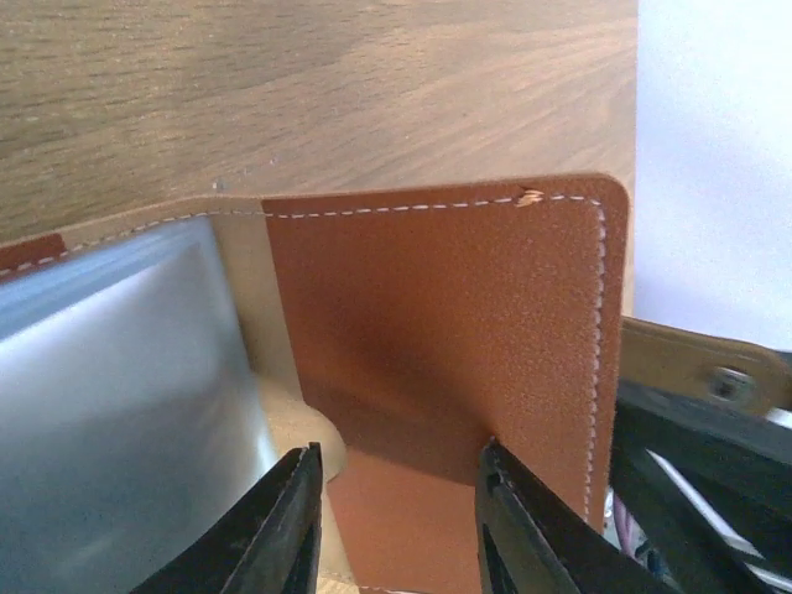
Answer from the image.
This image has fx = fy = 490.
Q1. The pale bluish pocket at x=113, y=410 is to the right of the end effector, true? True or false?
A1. False

